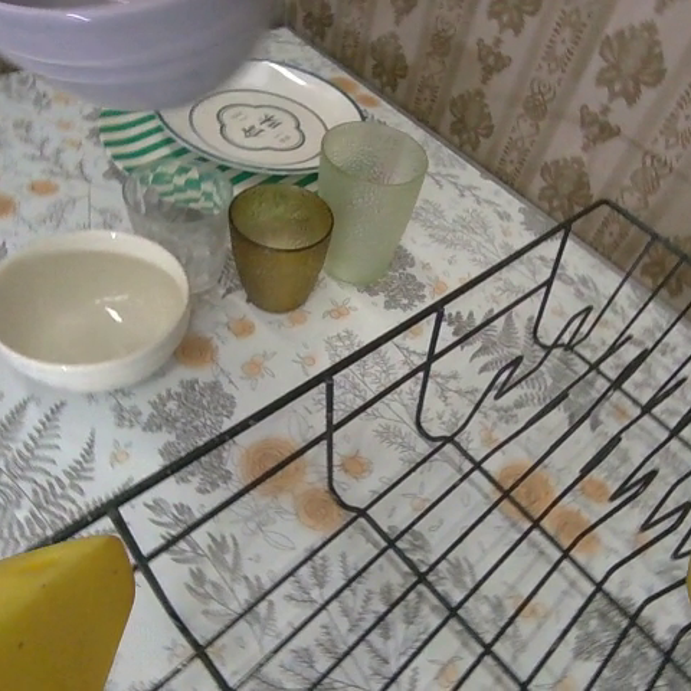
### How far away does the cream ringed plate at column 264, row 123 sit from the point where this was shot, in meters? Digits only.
0.56

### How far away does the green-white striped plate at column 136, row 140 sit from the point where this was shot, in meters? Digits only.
0.50

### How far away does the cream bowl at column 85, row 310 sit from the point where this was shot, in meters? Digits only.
0.40

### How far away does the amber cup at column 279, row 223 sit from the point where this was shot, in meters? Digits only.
0.43

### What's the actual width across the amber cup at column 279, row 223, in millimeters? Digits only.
65

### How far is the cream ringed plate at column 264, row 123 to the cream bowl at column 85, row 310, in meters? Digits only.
0.27

